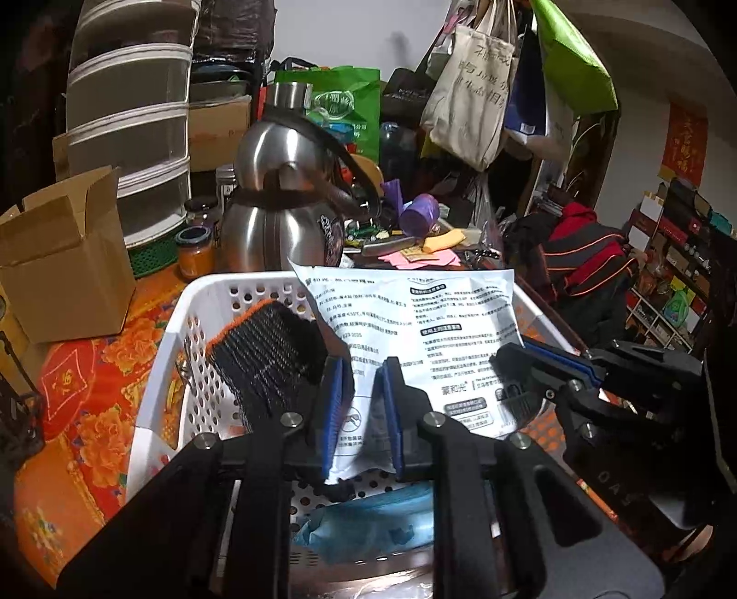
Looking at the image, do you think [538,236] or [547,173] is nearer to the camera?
[538,236]

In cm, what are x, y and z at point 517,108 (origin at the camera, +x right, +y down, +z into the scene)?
(39.4, -46.1, 52.2)

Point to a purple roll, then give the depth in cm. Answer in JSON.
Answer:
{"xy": [419, 212], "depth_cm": 51.1}

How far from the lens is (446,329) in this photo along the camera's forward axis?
0.490ft

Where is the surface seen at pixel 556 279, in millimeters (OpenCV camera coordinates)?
(531, -31, 638)

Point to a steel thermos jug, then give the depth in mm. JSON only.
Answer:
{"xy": [281, 197], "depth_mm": 286}

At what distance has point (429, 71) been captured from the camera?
25.97 inches

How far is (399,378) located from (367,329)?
0.038 meters

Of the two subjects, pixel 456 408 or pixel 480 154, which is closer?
pixel 456 408

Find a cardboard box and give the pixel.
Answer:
[64,257]

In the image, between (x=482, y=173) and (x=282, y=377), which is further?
(x=482, y=173)

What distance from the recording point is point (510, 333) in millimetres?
144

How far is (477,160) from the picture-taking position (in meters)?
0.652

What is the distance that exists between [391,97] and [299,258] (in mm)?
974

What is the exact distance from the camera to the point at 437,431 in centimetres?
7.3

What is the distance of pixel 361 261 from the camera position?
0.468 m

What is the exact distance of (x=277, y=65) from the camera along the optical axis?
2.726ft

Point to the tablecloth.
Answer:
[83,392]

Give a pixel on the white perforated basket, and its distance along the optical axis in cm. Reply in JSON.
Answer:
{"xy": [216, 295], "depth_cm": 20.9}

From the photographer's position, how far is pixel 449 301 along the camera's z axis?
0.160m

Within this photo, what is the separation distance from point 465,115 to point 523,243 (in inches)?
16.14

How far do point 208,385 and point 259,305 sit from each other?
0.100 meters
